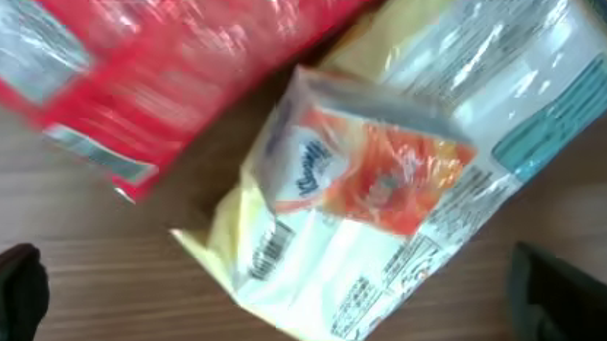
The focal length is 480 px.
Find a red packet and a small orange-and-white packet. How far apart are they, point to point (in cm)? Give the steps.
Red packet: at (175, 13), depth ≈ 14.6 cm
Small orange-and-white packet: at (371, 166), depth ≈ 17.2 cm
Difference across the image ≈ 8.3 cm
Depth difference = 17.2 − 14.6 = 2.6 cm
Straight-line distance = √(difference across the image² + depth difference²) = √(8.3² + 2.6²) = 8.7 cm
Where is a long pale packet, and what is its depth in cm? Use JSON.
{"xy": [509, 57], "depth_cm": 18.7}
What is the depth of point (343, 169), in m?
0.172
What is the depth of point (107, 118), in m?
0.165
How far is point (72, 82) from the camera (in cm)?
15.2
